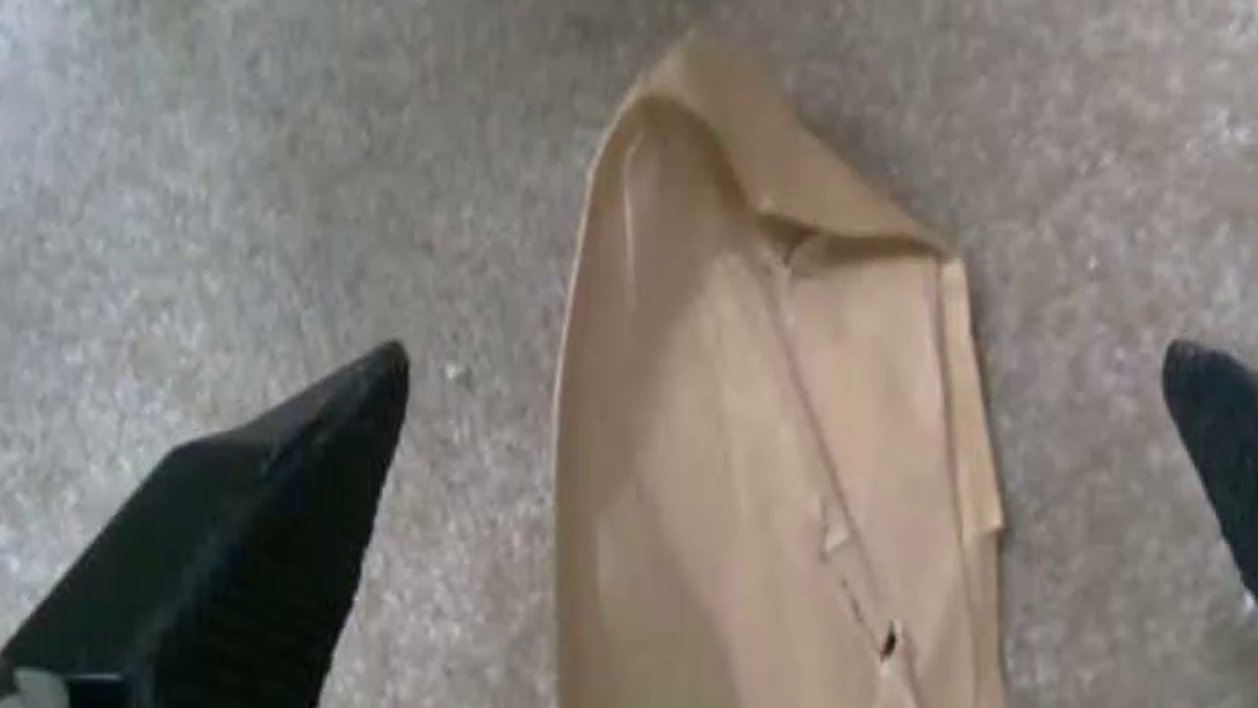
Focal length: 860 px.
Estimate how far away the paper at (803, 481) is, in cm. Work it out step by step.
True size: about 10.5 cm
Opposite edges: (555, 484), (995, 480)
Apparent size = sqrt((995 - 555)^2 + (484 - 480)^2) = 440 px
Distance from the camera = focal length * true size / apparent size = 860 * 10.5 / 440 = 20.5 cm
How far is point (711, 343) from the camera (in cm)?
21.4
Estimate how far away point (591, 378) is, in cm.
21.6
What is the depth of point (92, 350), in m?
0.259
